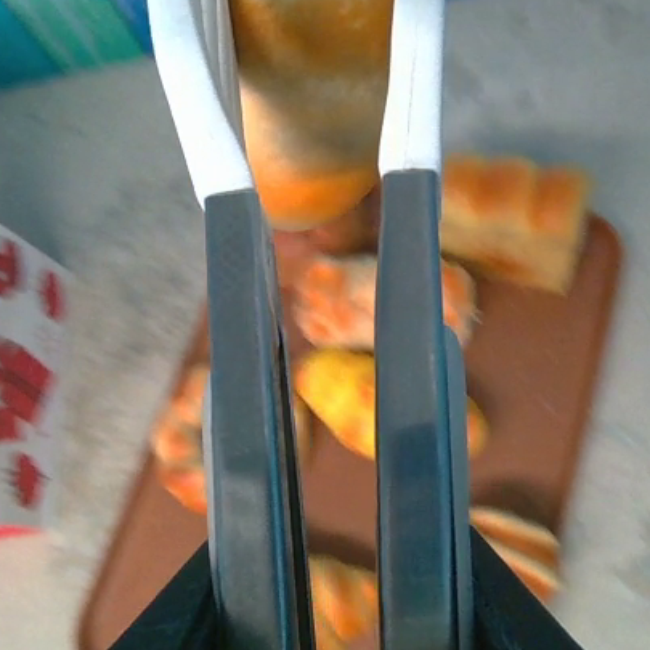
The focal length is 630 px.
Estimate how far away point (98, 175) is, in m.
0.549
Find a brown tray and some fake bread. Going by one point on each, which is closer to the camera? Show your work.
Brown tray: pixel (533, 353), depth: about 39.7 cm
Fake bread: pixel (515, 217), depth: about 35.6 cm
Comparison: 35.6 < 39.7
Closer to the camera: fake bread
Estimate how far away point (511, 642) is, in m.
0.061
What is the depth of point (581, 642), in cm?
34.0
